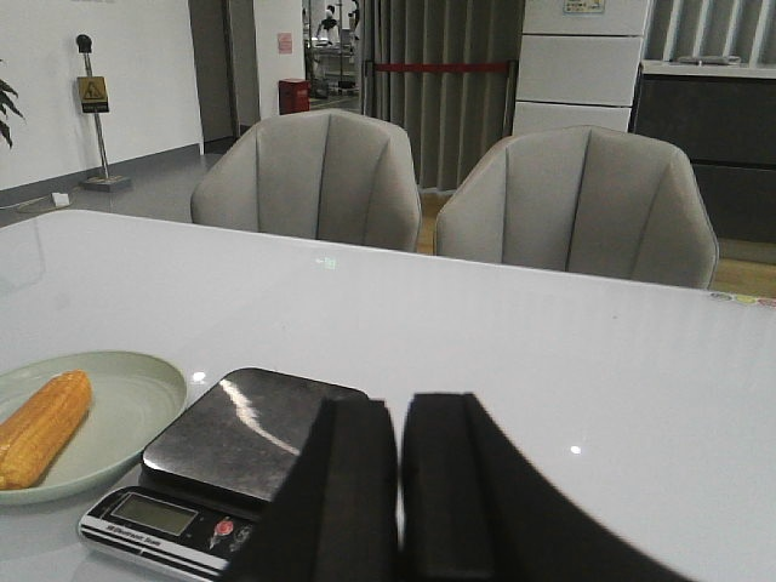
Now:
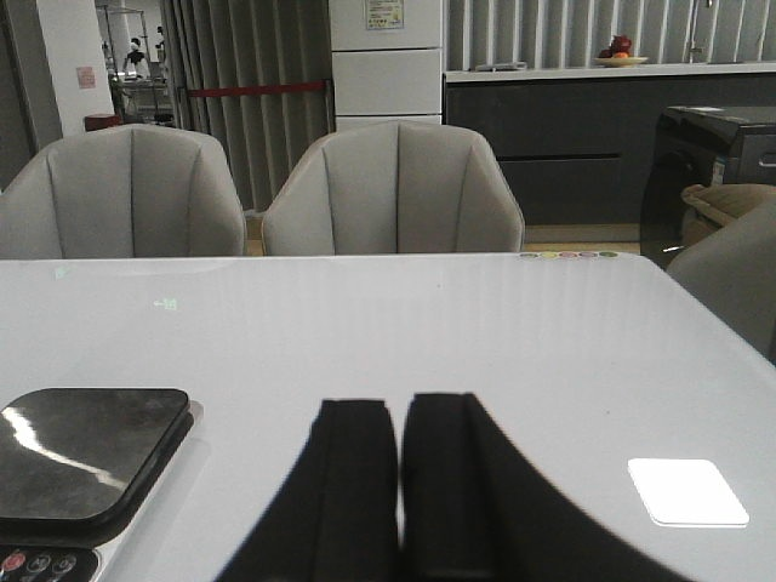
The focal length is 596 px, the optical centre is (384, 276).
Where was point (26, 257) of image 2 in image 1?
[228, 223]
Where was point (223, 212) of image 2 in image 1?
[402, 205]
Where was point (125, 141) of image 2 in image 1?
[323, 125]
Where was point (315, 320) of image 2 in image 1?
[484, 335]
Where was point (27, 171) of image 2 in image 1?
[238, 145]
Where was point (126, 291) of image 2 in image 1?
[313, 275]
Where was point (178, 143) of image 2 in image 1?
[369, 132]
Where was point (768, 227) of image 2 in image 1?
out of view
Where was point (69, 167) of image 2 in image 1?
[273, 146]
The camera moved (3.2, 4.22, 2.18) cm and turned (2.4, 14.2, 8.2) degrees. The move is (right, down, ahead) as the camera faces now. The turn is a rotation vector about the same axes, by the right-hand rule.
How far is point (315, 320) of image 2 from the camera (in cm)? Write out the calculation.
Match in image 1: (484, 335)
Lens distortion: small
With the camera's turn undone = (484, 335) rotated by (-2.4, -14.2, -8.2) degrees = (345, 355)
Disparity in y = 355 - 320 = 35 px
Pixels from centre = 355 - 276 = 79 px
Depth = (focal length * move down - pixels from centre * move ahead) / disparity = (596 * 4.22 - 79 * 2.18) / 35 = (2515.12 - 172.22) / 35 = 2342.9 / 35 = 66.9 cm
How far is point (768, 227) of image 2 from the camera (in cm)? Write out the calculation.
Match in image 1: out of view, so can't triangulate
Depth ≈ 72.9 cm
